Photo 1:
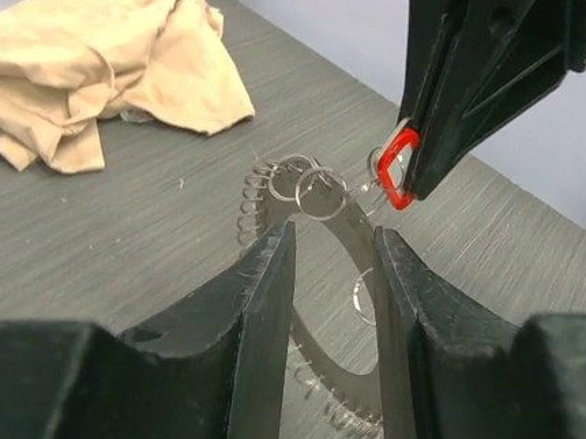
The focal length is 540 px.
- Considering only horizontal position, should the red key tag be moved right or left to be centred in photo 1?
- Left
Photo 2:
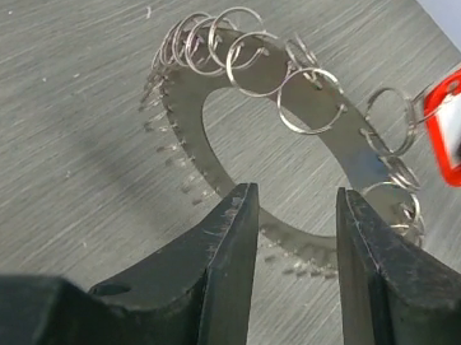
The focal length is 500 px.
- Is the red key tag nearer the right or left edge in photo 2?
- Right
